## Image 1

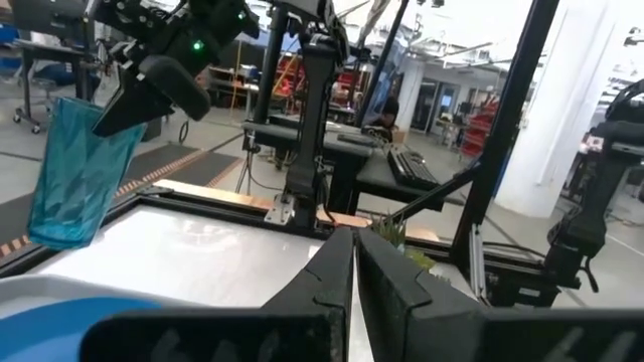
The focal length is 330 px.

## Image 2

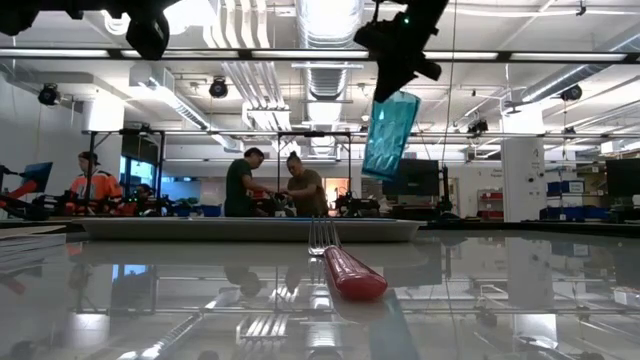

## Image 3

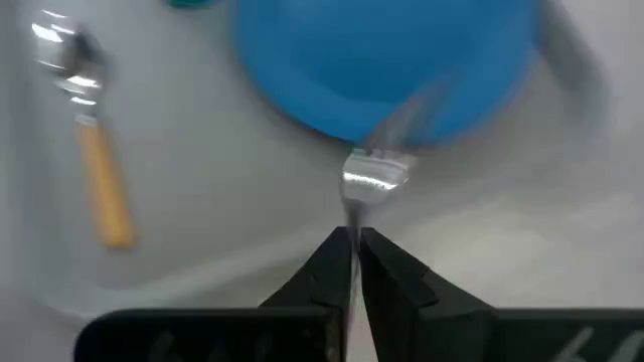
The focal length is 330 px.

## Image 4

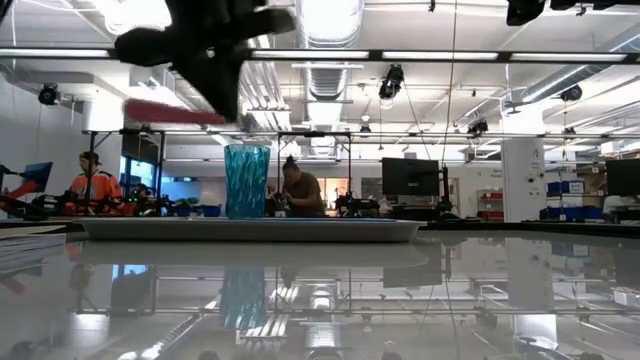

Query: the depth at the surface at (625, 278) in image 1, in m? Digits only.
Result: 2.98
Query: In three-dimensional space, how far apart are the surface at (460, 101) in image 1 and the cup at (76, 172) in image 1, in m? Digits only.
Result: 5.51
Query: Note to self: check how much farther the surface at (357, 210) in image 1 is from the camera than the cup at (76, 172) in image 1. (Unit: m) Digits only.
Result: 0.88
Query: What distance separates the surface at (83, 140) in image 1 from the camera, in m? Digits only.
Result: 0.33
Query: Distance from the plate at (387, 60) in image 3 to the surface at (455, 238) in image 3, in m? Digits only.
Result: 0.14
